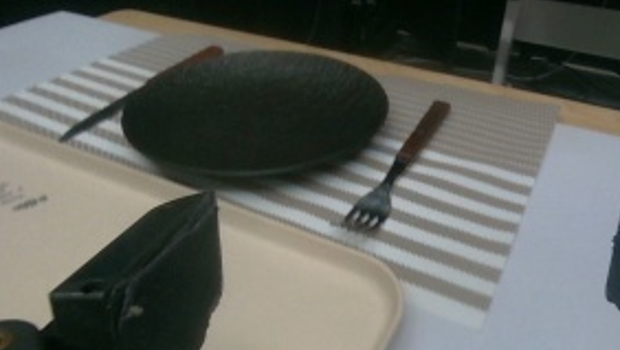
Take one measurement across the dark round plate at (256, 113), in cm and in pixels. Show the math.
Physical size ≈ 20.2 cm
Opposite edges: (124, 113), (385, 113)
Apparent size = 385 - 124 = 261 px
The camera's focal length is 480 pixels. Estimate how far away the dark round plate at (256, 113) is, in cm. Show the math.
Distance from the camera = focal length · physical size / apparent size = 480 · 20.2 / 261 = 37.1 cm
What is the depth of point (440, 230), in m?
0.304
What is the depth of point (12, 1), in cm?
97.6
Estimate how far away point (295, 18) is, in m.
1.677
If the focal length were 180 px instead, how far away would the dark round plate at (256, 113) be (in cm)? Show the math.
Distance from the camera = focal length · physical size / apparent size = 180 · 20.2 / 261 = 13.9 cm
